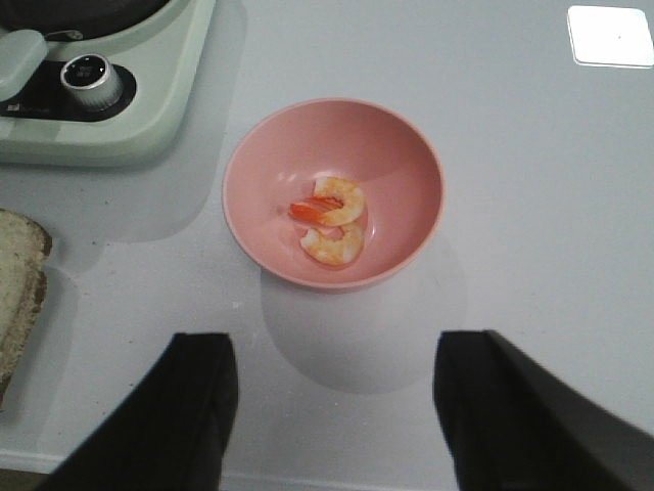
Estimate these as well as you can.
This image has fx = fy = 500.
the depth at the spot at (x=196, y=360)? I'd estimate 9cm.
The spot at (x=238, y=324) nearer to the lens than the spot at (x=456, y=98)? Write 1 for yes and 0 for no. 1
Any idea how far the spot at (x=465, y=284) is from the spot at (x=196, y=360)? Approximately 27cm.
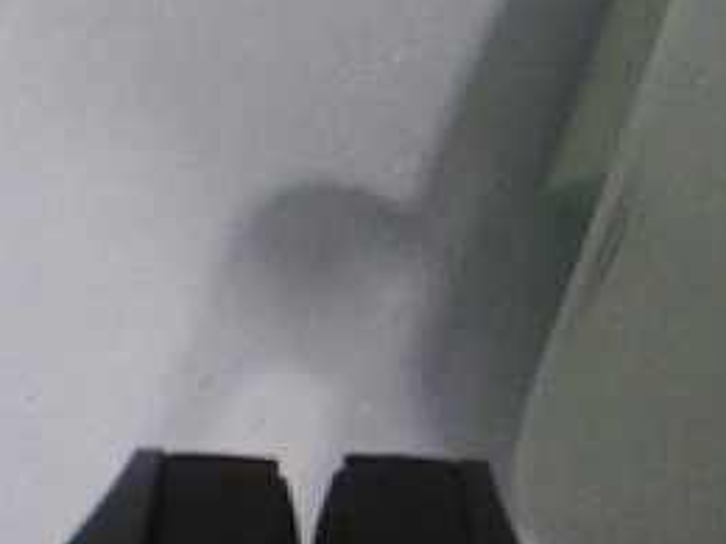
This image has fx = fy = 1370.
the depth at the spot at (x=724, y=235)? I'd estimate 21cm.
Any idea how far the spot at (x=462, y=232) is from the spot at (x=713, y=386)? Approximately 16cm.
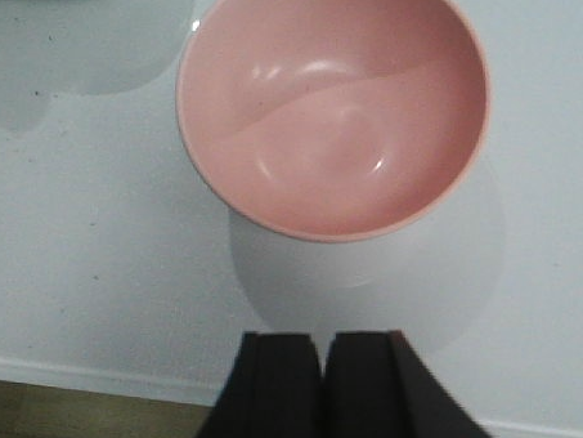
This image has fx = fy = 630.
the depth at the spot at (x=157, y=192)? I'd estimate 33cm.
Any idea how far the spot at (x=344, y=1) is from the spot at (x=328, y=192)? Approximately 10cm.
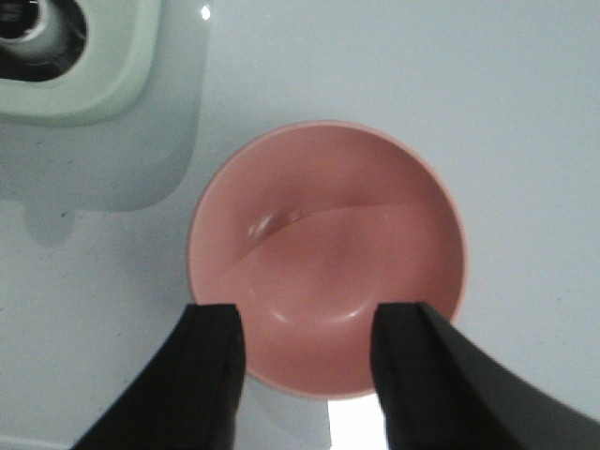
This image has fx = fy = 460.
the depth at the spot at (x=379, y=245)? I'd estimate 27cm.
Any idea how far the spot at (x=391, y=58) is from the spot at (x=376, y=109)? Approximately 3cm.
